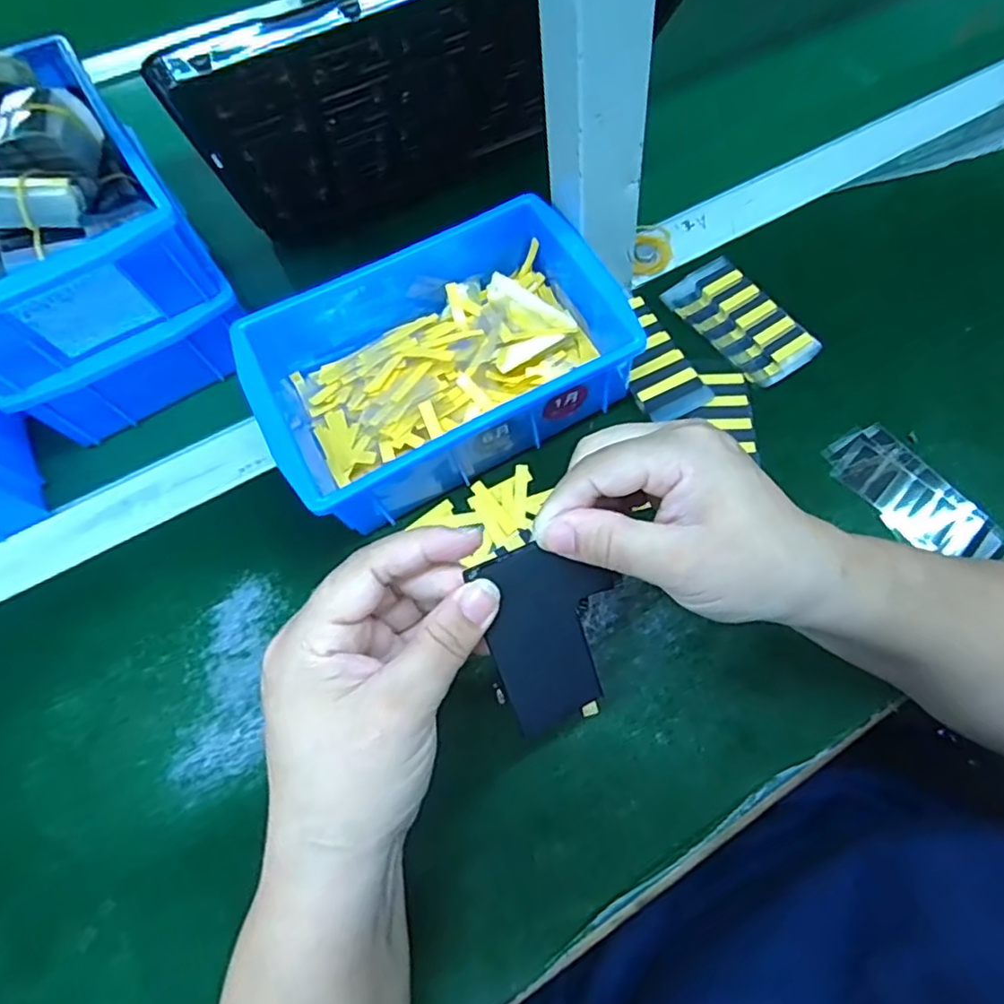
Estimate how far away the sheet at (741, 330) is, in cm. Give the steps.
Edges: (687, 275), (795, 372)
Actual span ≈ 9.6 cm
Apparent span = √((795 - 687)² + (372 - 275)²) = 145 px
Focal length ≈ 630 px
Depth = focal length · actual span / apparent span = 630 · 9.6 / 145 = 41.7 cm
